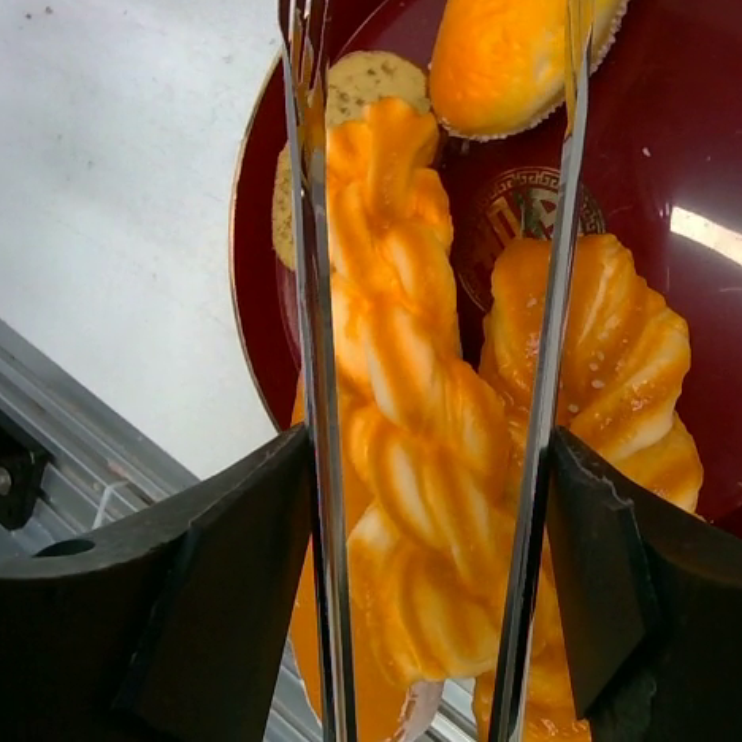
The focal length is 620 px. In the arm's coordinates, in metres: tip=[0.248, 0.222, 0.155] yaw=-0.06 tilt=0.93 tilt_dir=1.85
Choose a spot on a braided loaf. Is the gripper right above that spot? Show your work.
Braided loaf: pixel (409, 409)
Spot straight below the gripper: (539, 409)
Gap right in the picture ≈ -0.036 m
Gap up in the picture ≈ 0.001 m
Picture right, in the arm's axes = (cos(yaw), sin(yaw)) = (cos(-0.06), sin(-0.06)) = (0.998, -0.060)
Picture up, in the arm's axes = (-sin(yaw), cos(yaw)) = (0.060, 0.998)
Move = gap right * picture right + gap up * picture up = -0.036 * (0.998, -0.060) + 0.001 * (0.060, 0.998) = (-0.036, 0.003) m
Goal = tip + move = (0.248, 0.222) + (-0.036, 0.003) = (0.212, 0.225) m
Distance to move = sqrt((-0.036)^2 + 0.003^2) = 0.036 m
Lined up (within 0.02 m)? 0.036 >= 0.02, so no
